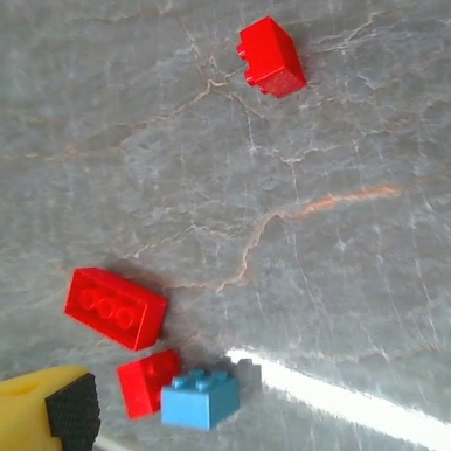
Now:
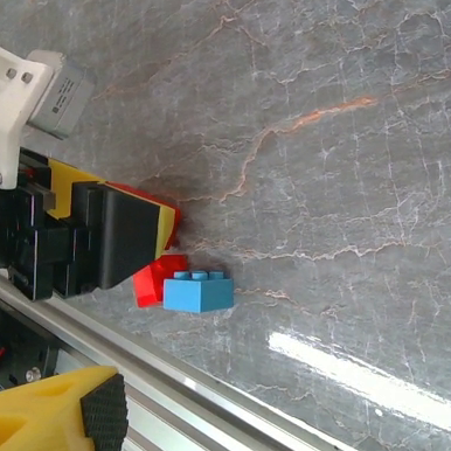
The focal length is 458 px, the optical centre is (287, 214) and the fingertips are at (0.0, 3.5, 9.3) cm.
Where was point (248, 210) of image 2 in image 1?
[252, 303]
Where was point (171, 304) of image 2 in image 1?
[171, 418]
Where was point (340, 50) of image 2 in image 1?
[355, 132]
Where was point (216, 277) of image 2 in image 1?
[221, 379]
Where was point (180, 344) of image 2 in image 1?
[175, 449]
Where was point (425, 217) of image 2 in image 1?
out of view
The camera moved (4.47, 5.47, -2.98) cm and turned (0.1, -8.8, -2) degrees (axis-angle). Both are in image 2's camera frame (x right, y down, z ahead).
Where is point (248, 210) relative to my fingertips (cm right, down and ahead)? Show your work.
Match in image 1: (252, 303)
Lens distortion: small
With the camera's turn undone = (252, 303) rotated by (-0.1, 8.8, 2) degrees = (319, 304)
Parallax in y = 304 - 210 = 94 px
Pixels from centre = 304 - 214 = 90 px
Depth = (focal length · move down - pixels from centre · move ahead) / parallax = (458 · 5.47 - 90 · (-2.98)) / 94 = (2505.26 - (-268.2)) / 94 = 2773.46 / 94 = 29.5 cm
Right of the camera = (x - centre x) · depth / focal length = (248 - 287) · 29.5 / 458 = -2.5 cm
Down from the camera = (y - centre y) · depth / focal length = (210 - 214) · 29.5 / 458 = -0.3 cm
Offset = (right, down, depth) - fingertips = (-2.5, -0.3, 29.5) - (0.0, 3.5, 9.3) = (-2.5, -3.8, 20.2) cm
Between the fingers? no
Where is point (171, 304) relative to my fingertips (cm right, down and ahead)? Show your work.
Match in image 1: (171, 418)
Lens distortion: small
With the camera's turn undone = (171, 418) rotated by (-0.1, 8.8, 2) degrees = (237, 410)
Parallax in y = 410 - 304 = 106 px
Pixels from centre = 410 - 214 = 196 px
Depth = (focal length · move down - pixels from centre · move ahead) / parallax = (458 · 5.47 - 196 · (-2.98)) / 106 = (2505.26 - (-584.08)) / 106 = 3089.34 / 106 = 29.1 cm
Right of the camera = (x - centre x) · depth / focal length = (171 - 287) · 29.1 / 458 = -7.4 cm
Down from the camera = (y - centre y) · depth / focal length = (304 - 214) · 29.1 / 458 = 5.7 cm
Offset = (right, down, depth) - fingertips = (-7.4, 5.7, 29.1) - (0.0, 3.5, 9.3) = (-7.4, 2.2, 19.8) cm
Between the fingers? no
